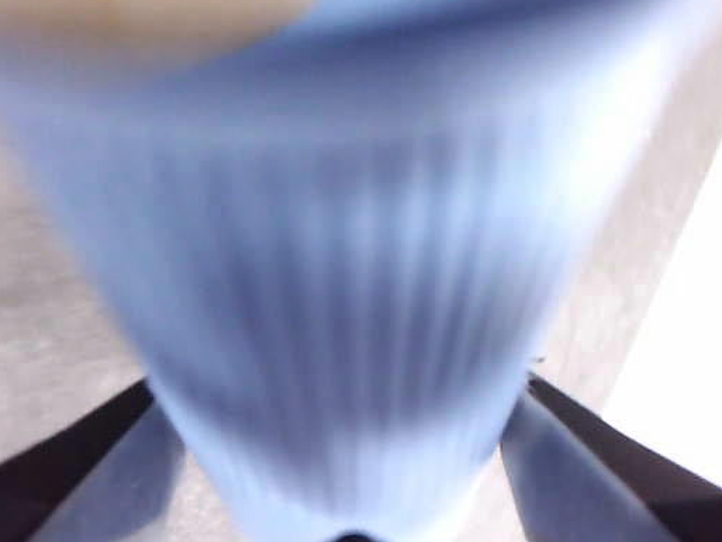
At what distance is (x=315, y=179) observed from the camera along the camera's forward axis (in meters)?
0.07

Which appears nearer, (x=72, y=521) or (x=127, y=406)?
(x=72, y=521)

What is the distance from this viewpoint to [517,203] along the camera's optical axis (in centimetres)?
8.3

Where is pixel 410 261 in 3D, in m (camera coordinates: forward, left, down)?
(0.073, -0.006, -0.001)

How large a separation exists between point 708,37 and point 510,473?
0.45m

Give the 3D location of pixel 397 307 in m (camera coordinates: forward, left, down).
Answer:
(0.076, -0.004, 0.004)

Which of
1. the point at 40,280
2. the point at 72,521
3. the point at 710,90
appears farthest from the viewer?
the point at 710,90

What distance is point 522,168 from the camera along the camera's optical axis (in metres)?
0.09

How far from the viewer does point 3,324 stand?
18.8 cm

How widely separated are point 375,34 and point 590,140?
0.274 ft

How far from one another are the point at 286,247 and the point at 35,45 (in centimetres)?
12.4

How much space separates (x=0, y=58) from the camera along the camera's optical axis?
15.1 cm

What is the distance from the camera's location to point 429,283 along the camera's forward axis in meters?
0.08

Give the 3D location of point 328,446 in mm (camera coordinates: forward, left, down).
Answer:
(88, 4, 24)

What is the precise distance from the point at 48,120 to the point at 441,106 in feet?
0.33

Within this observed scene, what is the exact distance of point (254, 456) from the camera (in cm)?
9.3

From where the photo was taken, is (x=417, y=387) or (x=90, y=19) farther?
(x=90, y=19)

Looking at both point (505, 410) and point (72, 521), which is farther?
point (505, 410)

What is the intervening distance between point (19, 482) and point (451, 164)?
0.07 meters

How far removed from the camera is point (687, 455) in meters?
0.67

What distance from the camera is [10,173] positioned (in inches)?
6.62

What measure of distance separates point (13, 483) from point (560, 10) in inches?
6.77

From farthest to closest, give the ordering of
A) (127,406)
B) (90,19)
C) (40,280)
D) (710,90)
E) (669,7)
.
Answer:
(710,90) → (669,7) → (40,280) → (90,19) → (127,406)
